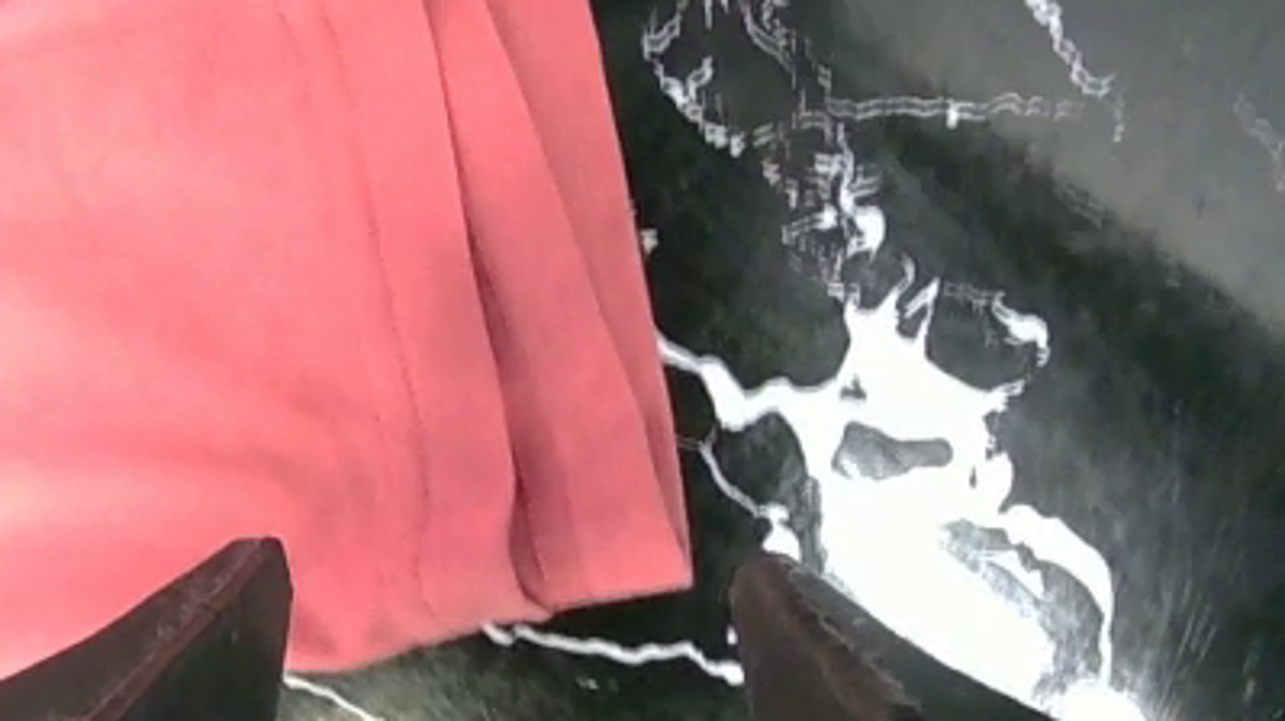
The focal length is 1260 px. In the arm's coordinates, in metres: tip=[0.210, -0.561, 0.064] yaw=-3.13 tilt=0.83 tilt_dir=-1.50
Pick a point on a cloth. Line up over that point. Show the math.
Cloth: at (59, 162)
Going straight down, the gripper lands at: (533, 540)
Offset right in the picture ≈ -0.073 m
Offset up in the picture ≈ 0.058 m
Picture right, in the arm's axes = (cos(yaw), sin(yaw)) = (cos(-3.13), sin(-3.13)) = (-1.000, -0.012)
Picture up, in the arm's axes = (-sin(yaw), cos(yaw)) = (0.012, -1.000)
Move = offset right × picture right + offset up × picture up = -0.073 × (-1.000, -0.012) + 0.058 × (0.012, -1.000) = (0.074, -0.057) m
New position = tip + move = (0.210, -0.561) + (0.074, -0.057) = (0.284, -0.618) m
Distance to move = √(0.074² + (-0.057)²) = 0.093 m
Already lined up (within 0.02 m)? 0.093 ≥ 0.02, so no
